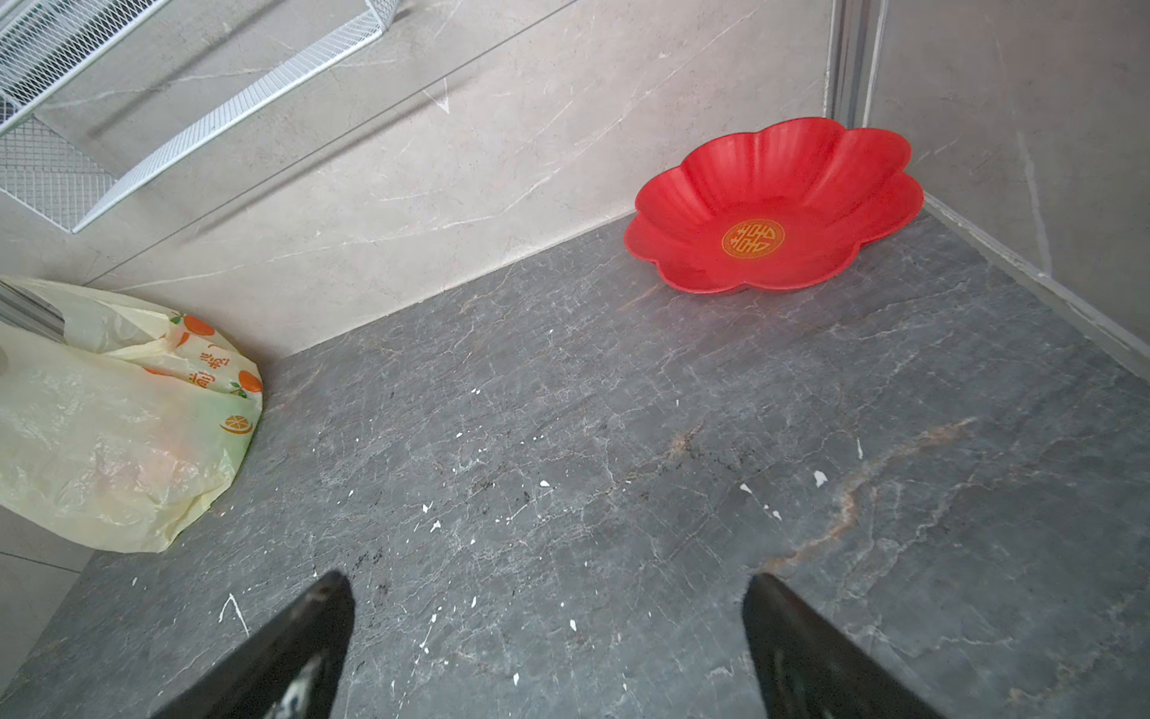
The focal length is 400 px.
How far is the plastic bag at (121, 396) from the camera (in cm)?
51.6
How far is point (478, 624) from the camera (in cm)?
31.0
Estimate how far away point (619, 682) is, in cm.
25.4
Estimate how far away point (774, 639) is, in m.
0.082
